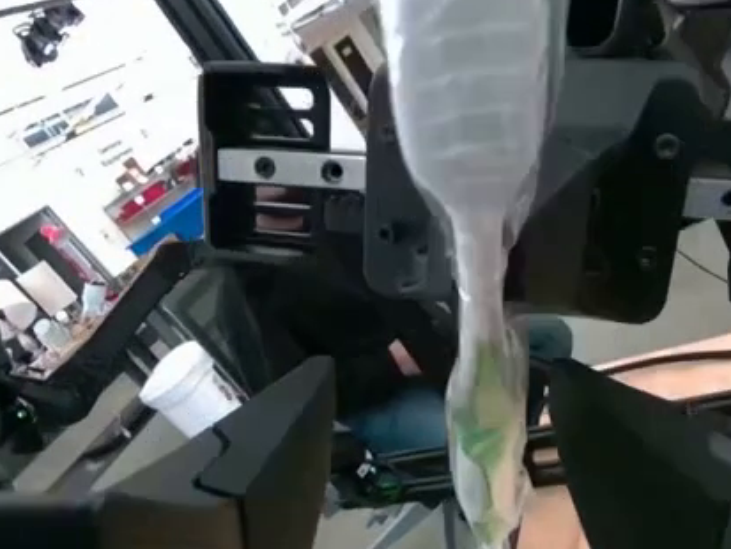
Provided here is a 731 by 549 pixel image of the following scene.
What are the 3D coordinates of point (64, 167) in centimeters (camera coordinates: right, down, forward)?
(-217.6, -77.6, 425.0)

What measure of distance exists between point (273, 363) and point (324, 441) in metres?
0.67

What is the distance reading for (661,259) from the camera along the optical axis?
0.13 meters

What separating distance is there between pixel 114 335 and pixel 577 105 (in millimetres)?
616

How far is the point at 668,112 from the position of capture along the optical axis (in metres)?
0.12

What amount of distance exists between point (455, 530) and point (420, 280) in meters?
1.65

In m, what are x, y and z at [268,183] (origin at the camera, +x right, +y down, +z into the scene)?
(-0.027, -0.026, 0.164)

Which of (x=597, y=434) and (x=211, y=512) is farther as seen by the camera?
(x=597, y=434)

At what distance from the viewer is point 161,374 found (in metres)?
2.92

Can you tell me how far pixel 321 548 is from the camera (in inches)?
80.26

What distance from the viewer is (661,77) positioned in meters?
0.12

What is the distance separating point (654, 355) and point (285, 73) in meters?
0.64

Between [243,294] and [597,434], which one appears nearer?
[597,434]

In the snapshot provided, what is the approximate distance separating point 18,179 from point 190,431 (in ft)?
7.84

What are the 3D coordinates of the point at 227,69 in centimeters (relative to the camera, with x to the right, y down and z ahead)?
(-3.7, -5.6, 15.9)

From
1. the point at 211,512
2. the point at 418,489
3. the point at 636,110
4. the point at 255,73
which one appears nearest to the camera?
the point at 211,512

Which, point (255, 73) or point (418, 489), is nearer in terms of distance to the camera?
point (255, 73)

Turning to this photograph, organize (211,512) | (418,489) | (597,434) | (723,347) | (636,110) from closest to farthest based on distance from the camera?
(211,512) → (597,434) → (636,110) → (723,347) → (418,489)

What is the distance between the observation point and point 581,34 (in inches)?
5.99

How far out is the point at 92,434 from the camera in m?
3.21

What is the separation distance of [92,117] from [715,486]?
16.270 feet

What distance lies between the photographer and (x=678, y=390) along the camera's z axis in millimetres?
598

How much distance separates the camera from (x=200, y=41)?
46.8 centimetres
